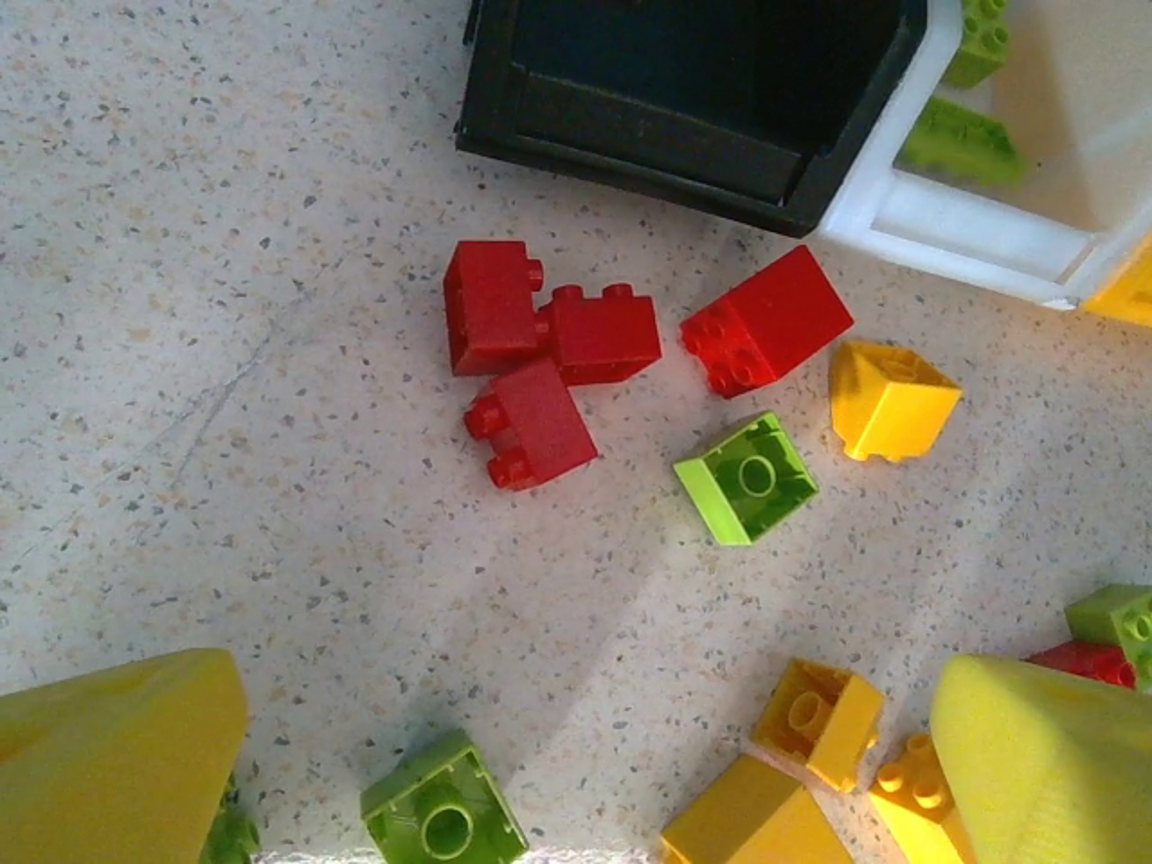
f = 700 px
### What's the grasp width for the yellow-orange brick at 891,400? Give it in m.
I'd say 0.042 m.

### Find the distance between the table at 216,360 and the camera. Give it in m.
Approximately 0.197 m.

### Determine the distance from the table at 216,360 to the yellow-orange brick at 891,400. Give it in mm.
Close to 212 mm.

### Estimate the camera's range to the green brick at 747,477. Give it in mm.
That's 226 mm.

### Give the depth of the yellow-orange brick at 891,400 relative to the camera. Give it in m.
Depth: 0.235 m.

